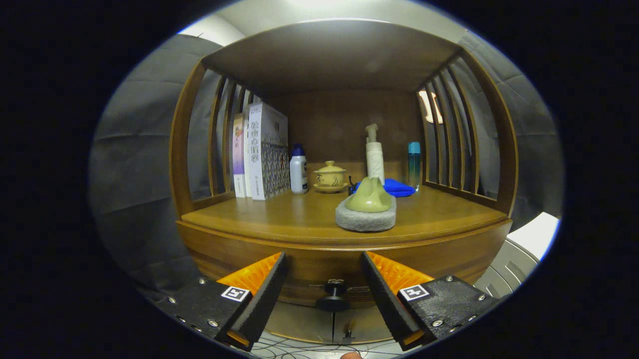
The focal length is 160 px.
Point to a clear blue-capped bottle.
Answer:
(414, 167)

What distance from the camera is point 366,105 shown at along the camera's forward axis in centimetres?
45.7

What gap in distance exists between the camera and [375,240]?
148 millimetres

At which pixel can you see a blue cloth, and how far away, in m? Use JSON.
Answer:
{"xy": [399, 187], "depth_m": 0.336}

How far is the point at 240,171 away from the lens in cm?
36.0

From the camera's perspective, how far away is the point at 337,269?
0.14m

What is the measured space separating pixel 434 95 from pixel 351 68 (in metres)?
0.24

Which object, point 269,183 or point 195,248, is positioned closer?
point 195,248

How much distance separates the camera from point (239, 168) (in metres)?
0.36

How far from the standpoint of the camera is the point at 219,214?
23.1 centimetres

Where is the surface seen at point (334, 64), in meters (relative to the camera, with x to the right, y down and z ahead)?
(0.025, -0.347, 0.295)

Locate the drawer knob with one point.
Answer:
(333, 295)

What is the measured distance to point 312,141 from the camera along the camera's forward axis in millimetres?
504

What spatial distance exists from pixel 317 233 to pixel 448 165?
35.7cm

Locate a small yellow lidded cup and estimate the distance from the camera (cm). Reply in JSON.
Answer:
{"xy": [330, 174], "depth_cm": 38.9}

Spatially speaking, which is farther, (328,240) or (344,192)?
(344,192)

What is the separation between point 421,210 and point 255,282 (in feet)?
0.80

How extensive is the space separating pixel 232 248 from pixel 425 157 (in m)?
0.54

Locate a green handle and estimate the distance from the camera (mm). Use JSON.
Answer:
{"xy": [369, 197], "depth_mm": 188}

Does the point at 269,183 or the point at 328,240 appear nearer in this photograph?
the point at 328,240

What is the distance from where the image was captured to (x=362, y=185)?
0.21m

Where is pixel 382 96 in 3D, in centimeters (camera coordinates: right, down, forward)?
(19.2, -34.1, 44.0)

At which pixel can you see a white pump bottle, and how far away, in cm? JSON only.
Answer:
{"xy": [374, 157], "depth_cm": 40.8}
